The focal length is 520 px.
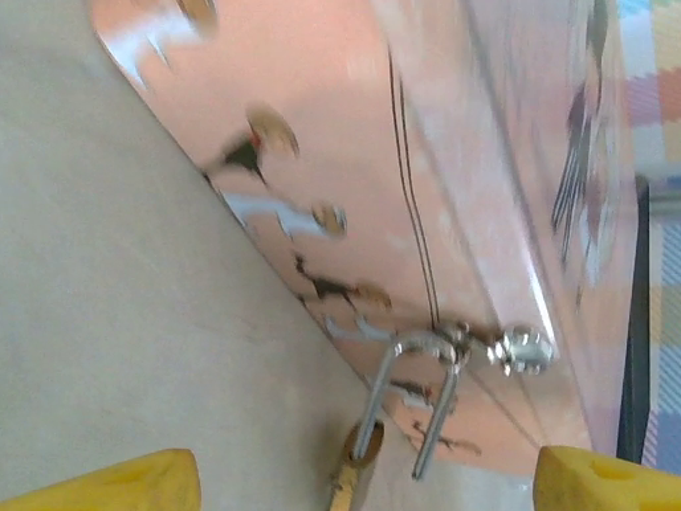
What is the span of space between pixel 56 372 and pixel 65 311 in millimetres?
13

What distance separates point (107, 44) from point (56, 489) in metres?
0.096

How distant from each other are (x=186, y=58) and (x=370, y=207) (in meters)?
0.052

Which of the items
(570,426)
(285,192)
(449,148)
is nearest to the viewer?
(449,148)

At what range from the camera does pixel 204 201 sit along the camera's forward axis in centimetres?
14.8

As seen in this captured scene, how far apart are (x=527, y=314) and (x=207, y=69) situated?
0.097 m

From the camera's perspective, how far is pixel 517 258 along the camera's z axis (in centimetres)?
12.0

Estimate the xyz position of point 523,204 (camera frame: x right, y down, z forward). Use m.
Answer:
(0.040, -0.011, 0.113)

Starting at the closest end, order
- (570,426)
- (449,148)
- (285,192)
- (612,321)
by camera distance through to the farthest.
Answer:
(449,148), (285,192), (570,426), (612,321)

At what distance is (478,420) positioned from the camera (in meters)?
0.193

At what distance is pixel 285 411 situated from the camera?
0.173 m

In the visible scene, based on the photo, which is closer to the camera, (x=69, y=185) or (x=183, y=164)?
(x=69, y=185)

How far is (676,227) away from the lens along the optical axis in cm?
71.9

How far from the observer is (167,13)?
0.109 metres

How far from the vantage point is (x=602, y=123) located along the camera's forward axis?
0.642 ft

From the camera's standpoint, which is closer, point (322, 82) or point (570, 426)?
point (322, 82)

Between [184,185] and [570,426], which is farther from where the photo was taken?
[570,426]

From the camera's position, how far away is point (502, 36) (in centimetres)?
10.1

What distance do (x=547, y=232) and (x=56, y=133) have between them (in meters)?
0.116

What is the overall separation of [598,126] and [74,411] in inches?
7.40

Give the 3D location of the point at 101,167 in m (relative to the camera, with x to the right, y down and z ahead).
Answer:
(-0.056, -0.020, 0.124)

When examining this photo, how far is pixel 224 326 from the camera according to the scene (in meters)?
0.153

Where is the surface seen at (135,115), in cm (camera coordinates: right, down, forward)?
(-5.0, -3.4, 13.2)
